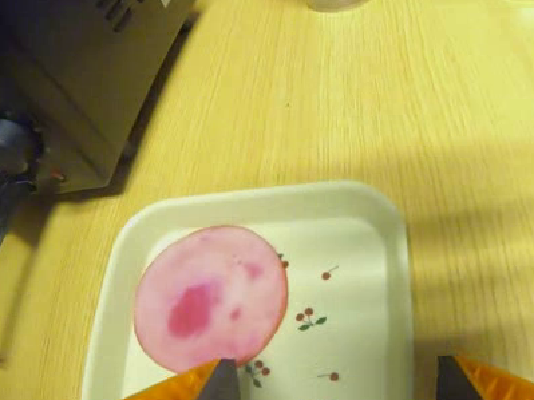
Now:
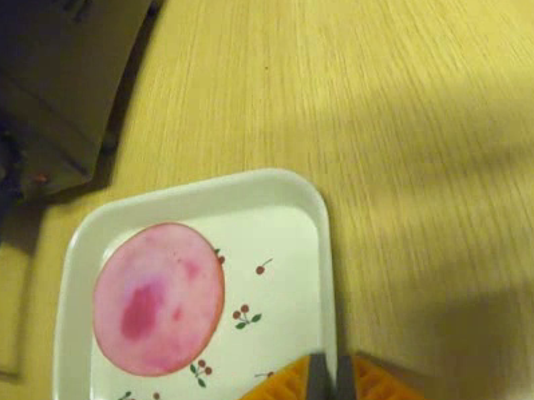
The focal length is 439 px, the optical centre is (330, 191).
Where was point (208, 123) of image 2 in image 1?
[225, 149]
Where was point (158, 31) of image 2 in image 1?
[188, 50]
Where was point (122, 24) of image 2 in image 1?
[156, 39]
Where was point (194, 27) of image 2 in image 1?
[223, 52]
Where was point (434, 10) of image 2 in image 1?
[452, 69]
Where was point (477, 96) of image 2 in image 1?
[479, 156]
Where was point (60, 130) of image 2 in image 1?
[85, 134]
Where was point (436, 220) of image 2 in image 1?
[426, 265]
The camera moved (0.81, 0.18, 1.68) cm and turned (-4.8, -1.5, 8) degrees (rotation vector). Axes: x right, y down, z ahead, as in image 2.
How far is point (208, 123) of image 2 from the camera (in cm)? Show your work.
In image 1: (225, 149)
Lens distortion: too large to triangulate
Depth by eye ≈ 24.4 cm
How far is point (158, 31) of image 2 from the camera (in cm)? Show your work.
In image 1: (188, 50)
Lens distortion: too large to triangulate
Depth by eye ≈ 33.1 cm
